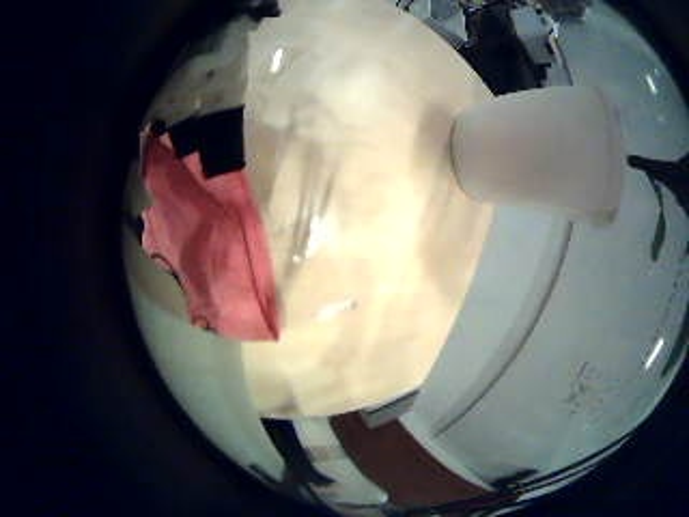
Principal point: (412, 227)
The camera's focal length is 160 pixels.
Question: Which is nearest the camera out of pixel (463, 171) and pixel (293, 205)?
[1] pixel (293, 205)
[2] pixel (463, 171)
Answer: 1

Question: Identify whichever of pixel (513, 138) and pixel (427, 106) lies farther from the camera.
[1] pixel (513, 138)
[2] pixel (427, 106)
Answer: 2

Question: Which one's nearer, pixel (334, 356) or pixel (522, 130)?
[1] pixel (522, 130)
[2] pixel (334, 356)
Answer: 1

